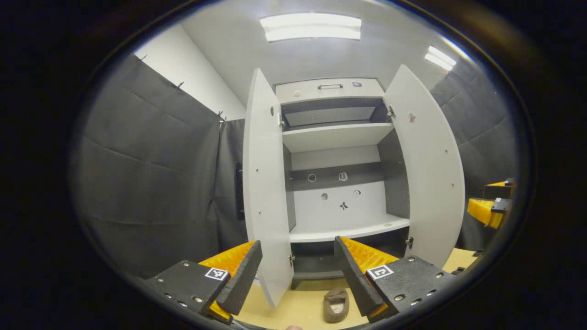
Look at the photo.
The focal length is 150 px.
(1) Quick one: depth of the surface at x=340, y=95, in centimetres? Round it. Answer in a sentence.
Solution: The depth of the surface at x=340, y=95 is 56 cm.
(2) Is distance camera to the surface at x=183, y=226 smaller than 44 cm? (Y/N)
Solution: N
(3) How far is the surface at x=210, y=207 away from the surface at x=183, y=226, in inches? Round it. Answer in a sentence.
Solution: distance from the surface at x=210, y=207 to the surface at x=183, y=226 is roughly 13 in
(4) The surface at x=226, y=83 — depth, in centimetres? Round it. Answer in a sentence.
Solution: The range from the camera to the surface at x=226, y=83 is 227 cm.
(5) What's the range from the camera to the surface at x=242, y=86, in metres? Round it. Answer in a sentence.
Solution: In this image, the depth of the surface at x=242, y=86 is roughly 2.46 m.
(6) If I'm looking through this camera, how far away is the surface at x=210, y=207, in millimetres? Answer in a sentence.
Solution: The depth of the surface at x=210, y=207 is 1054 mm.
